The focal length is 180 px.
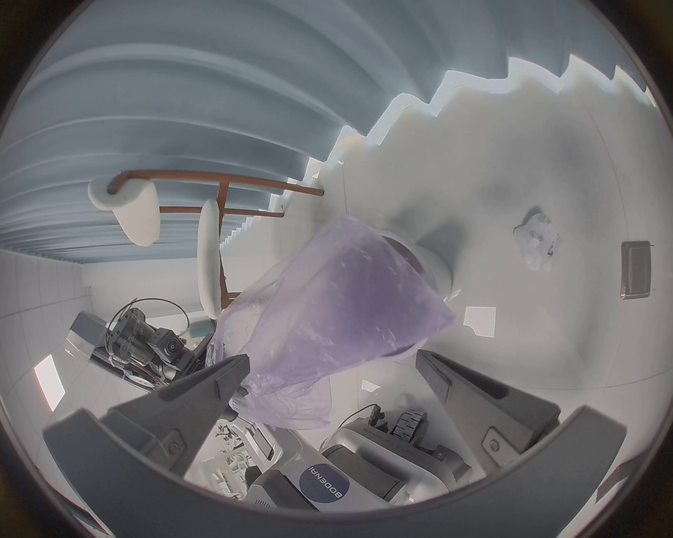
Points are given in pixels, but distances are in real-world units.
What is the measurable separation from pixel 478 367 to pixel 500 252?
286 mm

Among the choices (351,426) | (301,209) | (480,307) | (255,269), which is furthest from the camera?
(255,269)

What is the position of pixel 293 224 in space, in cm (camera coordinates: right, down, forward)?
(-21.6, -23.1, 89.9)

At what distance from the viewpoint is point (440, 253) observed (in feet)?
1.393

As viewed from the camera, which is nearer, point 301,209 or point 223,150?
point 223,150

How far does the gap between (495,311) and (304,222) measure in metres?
0.787

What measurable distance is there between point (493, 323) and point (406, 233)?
32.5 cm

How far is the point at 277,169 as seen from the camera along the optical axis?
666 mm

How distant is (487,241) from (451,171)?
19.6cm

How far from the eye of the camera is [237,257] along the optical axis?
5.538 feet

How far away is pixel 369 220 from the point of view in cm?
57.8

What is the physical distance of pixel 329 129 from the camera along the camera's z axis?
21.80 inches

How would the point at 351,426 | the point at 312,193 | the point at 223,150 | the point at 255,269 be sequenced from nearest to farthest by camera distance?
the point at 351,426 < the point at 223,150 < the point at 312,193 < the point at 255,269

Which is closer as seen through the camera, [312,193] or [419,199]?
[419,199]

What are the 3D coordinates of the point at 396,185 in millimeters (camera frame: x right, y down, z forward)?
(181, -251, 494)

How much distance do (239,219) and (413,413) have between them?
1.628m

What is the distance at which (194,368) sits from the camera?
16.7 cm

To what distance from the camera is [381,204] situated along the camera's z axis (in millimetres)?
538

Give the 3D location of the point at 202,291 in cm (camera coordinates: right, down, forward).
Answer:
(-36.4, 6.1, 42.8)

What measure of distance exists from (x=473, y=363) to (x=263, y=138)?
86.5 centimetres

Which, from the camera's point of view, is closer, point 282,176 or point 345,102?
point 345,102

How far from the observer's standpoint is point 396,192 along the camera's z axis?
0.497 m

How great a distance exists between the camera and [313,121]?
1.656ft
